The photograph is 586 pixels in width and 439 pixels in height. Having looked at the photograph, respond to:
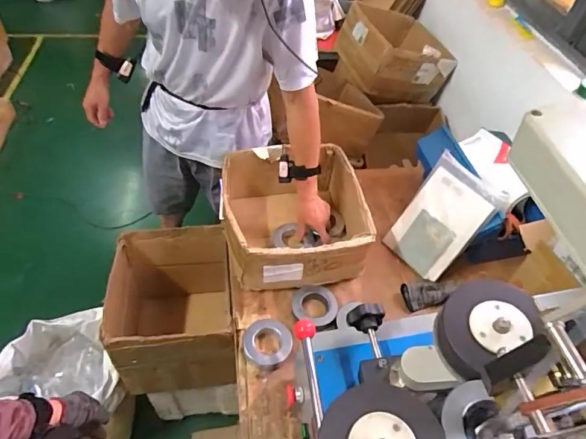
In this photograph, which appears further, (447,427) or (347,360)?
(347,360)

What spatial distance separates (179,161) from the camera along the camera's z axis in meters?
1.254

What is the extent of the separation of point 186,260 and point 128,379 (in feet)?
1.120

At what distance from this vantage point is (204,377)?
1.077 metres

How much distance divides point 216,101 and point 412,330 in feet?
2.241

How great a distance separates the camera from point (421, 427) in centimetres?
43.9

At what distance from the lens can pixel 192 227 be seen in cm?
111.3

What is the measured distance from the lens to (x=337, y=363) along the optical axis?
731mm

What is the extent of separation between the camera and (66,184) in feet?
6.948

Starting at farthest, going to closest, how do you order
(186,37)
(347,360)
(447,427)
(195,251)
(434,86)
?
(434,86)
(195,251)
(186,37)
(347,360)
(447,427)

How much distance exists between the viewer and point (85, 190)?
6.931ft

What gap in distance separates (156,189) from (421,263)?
34.21 inches

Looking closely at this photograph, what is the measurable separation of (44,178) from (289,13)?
182.8cm

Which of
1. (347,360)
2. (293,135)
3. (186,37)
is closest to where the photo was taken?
(347,360)

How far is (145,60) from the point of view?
1079 millimetres

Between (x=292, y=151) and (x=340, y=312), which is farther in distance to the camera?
(x=292, y=151)

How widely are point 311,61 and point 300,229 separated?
41.4 centimetres

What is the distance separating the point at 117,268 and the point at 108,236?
0.912 m

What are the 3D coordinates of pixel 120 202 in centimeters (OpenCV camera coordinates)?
(-85.7, -8.6, 207.7)

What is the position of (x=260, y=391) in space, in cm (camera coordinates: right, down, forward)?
(-6.6, 35.4, 86.0)

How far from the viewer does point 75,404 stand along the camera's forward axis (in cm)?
64.6

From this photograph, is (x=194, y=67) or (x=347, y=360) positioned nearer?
(x=347, y=360)

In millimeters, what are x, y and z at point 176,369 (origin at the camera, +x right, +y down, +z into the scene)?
(-294, 380, 1053)
